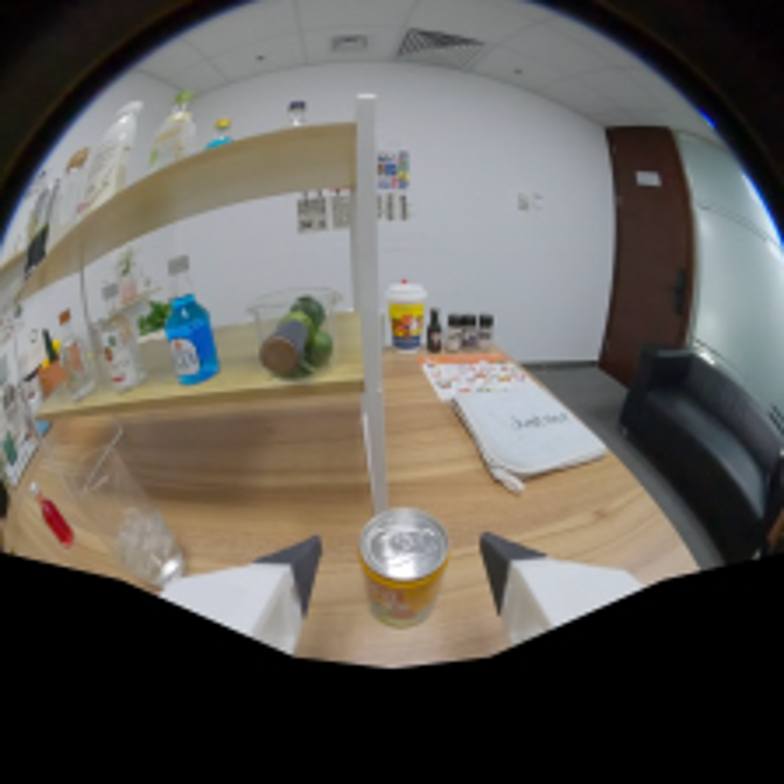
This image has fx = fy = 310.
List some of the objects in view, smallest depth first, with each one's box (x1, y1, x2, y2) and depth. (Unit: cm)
- yellow metal can: [360, 508, 448, 626]; 15.5 cm
- blue liquid bottle: [164, 256, 220, 385]; 18.2 cm
- green fruit: [290, 294, 326, 329]; 18.8 cm
- green fruit: [304, 329, 332, 368]; 20.0 cm
- wooden shelf: [35, 312, 364, 420]; 21.1 cm
- yellow plastic cup: [385, 280, 427, 354]; 61.1 cm

